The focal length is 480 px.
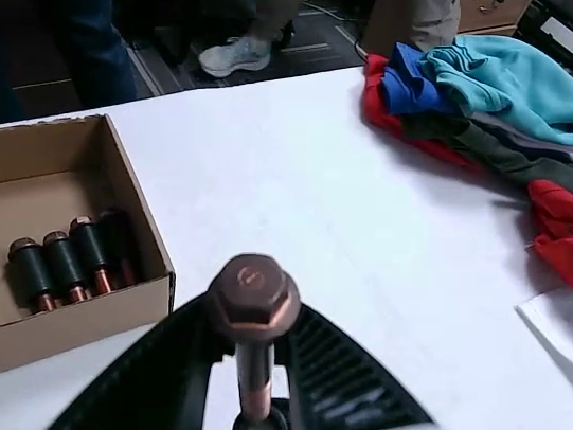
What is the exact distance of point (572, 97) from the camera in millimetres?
476

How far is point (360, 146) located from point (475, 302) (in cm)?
18.2

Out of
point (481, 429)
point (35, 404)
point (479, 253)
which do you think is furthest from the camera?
point (479, 253)

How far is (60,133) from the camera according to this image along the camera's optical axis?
1.142ft

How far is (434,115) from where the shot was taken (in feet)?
1.515

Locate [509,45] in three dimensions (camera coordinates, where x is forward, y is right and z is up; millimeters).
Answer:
(530, 242, 184)

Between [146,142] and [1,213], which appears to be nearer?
[1,213]

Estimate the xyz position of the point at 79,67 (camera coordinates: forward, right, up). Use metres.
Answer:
(0.915, -0.396, 0.283)

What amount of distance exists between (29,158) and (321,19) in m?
1.995

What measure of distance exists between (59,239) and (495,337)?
320 millimetres

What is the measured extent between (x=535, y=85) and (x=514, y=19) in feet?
5.129

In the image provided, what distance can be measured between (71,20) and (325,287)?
740mm

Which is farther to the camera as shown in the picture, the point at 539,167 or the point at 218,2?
the point at 218,2

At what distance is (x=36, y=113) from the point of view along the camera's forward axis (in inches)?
44.60

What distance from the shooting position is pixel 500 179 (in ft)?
1.597

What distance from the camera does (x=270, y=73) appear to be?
5.856 ft

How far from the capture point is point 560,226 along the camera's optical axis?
0.407 m

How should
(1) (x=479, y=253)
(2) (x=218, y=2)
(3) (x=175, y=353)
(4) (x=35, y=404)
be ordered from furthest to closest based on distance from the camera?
(2) (x=218, y=2)
(1) (x=479, y=253)
(4) (x=35, y=404)
(3) (x=175, y=353)

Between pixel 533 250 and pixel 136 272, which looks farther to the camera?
pixel 533 250

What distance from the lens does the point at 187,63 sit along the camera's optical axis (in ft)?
5.478

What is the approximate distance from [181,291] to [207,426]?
0.093m

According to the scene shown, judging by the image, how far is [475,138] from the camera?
43.7 cm

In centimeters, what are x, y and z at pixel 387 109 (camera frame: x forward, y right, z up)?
(48.7, 10.1, 10.6)
